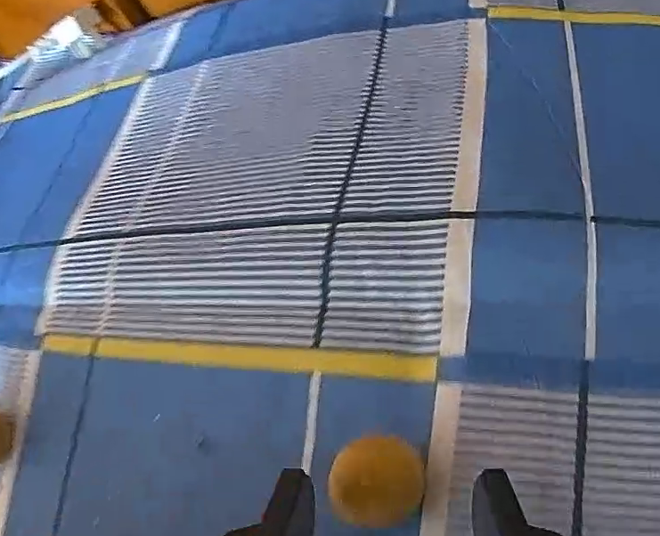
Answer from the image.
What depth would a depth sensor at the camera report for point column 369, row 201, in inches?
Approx. 7.2 inches.

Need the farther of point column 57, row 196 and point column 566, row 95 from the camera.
Point column 57, row 196.

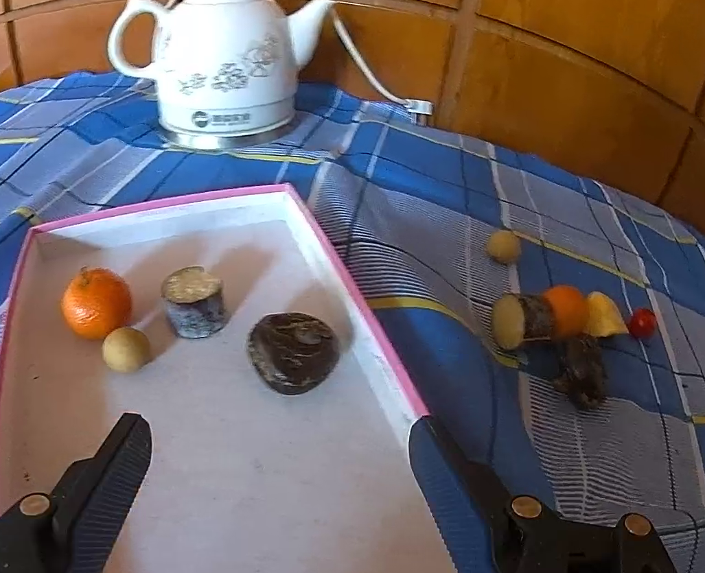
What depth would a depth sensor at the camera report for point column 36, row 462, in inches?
Approx. 5.7 inches.

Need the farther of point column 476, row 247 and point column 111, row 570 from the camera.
Point column 476, row 247.

